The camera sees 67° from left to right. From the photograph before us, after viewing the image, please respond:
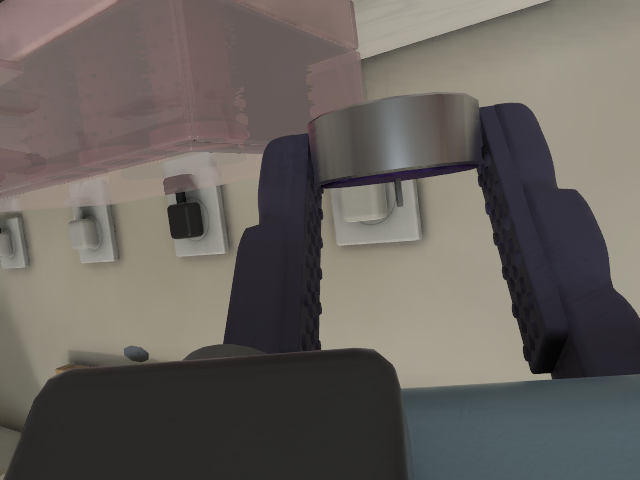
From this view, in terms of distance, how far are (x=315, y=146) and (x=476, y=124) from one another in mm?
34

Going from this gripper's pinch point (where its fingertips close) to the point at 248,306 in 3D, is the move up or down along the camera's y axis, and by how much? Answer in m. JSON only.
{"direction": "down", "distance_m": 0.032}

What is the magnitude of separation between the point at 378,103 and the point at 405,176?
0.019m

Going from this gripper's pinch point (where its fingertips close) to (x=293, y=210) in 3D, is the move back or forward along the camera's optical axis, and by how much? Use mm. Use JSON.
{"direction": "back", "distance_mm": 20}

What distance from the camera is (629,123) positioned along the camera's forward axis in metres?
0.327

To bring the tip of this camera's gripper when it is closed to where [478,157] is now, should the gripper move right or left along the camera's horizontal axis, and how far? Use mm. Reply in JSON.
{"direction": "right", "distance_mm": 33}

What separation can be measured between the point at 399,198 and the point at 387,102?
0.026m

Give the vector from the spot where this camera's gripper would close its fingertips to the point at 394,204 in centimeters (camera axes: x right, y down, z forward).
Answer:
(6.5, -1.1, 30.0)

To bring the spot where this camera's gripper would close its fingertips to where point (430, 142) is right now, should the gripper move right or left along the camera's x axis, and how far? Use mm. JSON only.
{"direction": "right", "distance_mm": 21}

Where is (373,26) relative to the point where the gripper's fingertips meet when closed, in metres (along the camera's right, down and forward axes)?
(0.039, -0.133, 0.230)

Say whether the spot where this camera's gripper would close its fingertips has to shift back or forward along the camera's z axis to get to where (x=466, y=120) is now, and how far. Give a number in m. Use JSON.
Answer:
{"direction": "back", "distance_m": 0.022}

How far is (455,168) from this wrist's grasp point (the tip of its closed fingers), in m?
0.035

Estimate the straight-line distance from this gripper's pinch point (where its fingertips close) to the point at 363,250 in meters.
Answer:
0.339

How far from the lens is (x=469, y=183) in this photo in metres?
0.390

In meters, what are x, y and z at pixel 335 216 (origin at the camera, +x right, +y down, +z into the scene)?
(0.014, -0.022, 0.452)

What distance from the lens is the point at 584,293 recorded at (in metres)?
0.073

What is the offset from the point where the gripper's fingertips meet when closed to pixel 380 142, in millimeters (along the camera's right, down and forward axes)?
(12, 2, -25)

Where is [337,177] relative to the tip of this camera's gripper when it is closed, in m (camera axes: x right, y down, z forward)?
(0.004, 0.007, -0.019)

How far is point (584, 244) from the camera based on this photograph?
7.8cm

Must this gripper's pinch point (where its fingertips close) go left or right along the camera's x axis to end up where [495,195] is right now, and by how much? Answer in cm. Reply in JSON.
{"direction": "right", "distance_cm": 3.4}
